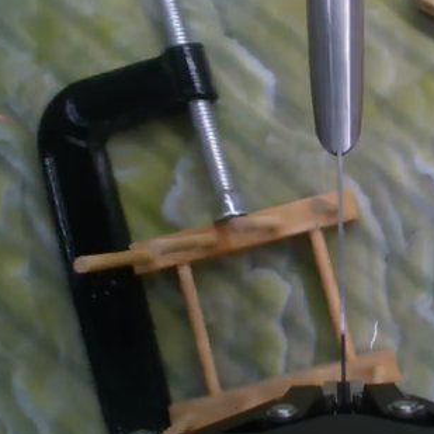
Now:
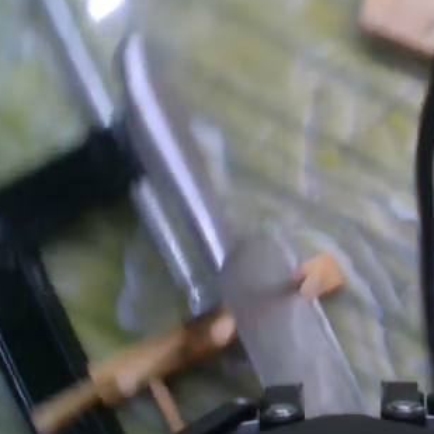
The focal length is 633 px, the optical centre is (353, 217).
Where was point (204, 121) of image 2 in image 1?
[262, 59]
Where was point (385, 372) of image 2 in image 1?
[381, 305]
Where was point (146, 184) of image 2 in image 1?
[205, 102]
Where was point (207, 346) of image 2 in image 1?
[232, 247]
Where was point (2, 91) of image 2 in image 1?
[101, 4]
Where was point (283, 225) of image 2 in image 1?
[316, 159]
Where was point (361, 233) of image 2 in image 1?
[382, 179]
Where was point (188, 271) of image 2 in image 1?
[226, 182]
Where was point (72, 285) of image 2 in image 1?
[129, 175]
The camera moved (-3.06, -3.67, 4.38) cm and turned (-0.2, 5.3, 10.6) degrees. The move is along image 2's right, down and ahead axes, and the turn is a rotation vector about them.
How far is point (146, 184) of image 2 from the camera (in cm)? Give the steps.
In image 1: (205, 102)
Lens distortion: small
Without the rotation = (205, 102) rotated by (0.2, -5.3, -10.6) degrees = (122, 132)
Shift in y = 132 - 184 = -52 px
Pixels from centre = 132 - 217 = -85 px
Depth = (focal length · move down - pixels from centre · move ahead) / shift = (633 · (-3.67) - (-85) · 4.38) / (-52) = (-2323.11 - (-372.3)) / (-52) = -1950.81 / (-52) = 37.5 cm
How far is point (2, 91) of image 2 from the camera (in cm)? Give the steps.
In image 1: (101, 4)
Lens distortion: small
Without the rotation = (101, 4) rotated by (0.2, -5.3, -10.6) degrees = (-7, 50)
Shift in y = 50 - 91 = -41 px
Pixels from centre = 50 - 217 = -167 px
Depth = (focal length · move down - pixels from centre · move ahead) / shift = (633 · (-3.67) - (-167) · 4.38) / (-41) = (-2323.11 - (-731.46)) / (-41) = -1591.65 / (-41) = 38.8 cm
